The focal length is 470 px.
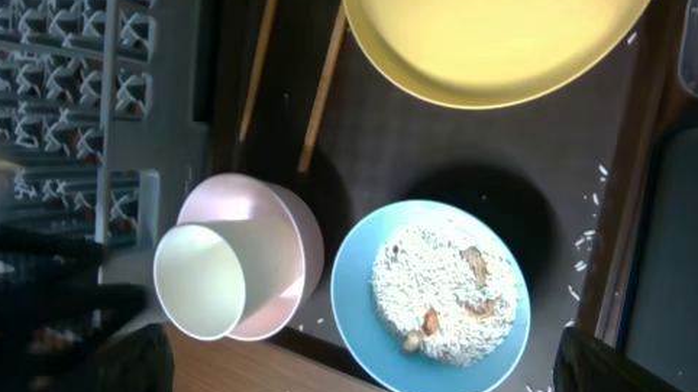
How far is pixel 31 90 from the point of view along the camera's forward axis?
1.586ft

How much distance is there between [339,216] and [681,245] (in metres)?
0.210

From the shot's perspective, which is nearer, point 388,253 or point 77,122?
point 388,253

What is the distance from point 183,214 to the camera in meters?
0.355

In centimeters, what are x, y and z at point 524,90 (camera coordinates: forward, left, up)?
(27.0, -10.2, 6.1)

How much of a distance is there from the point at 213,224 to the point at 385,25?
171 millimetres

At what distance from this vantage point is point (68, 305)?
0.221m

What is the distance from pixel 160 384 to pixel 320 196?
0.854 ft

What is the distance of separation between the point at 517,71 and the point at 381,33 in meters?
0.092

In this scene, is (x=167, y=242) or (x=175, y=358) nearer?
(x=167, y=242)

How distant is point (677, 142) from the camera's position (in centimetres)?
24.5

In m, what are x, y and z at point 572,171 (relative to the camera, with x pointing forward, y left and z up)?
(0.270, -0.130, 0.014)

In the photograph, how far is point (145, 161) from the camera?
34.0 cm

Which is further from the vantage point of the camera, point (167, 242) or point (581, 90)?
point (167, 242)

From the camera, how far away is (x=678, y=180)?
24.7 centimetres

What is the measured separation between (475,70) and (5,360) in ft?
0.924

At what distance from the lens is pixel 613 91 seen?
25.6cm

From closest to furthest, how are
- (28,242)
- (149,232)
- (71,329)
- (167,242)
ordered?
(71,329) → (28,242) → (167,242) → (149,232)

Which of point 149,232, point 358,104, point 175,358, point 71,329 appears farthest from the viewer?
point 175,358

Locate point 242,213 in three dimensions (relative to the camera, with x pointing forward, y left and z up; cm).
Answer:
(33.4, 7.5, -1.2)

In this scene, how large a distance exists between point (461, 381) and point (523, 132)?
0.509 feet

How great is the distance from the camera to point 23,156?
0.492 meters

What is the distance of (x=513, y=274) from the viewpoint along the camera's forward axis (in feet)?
0.934
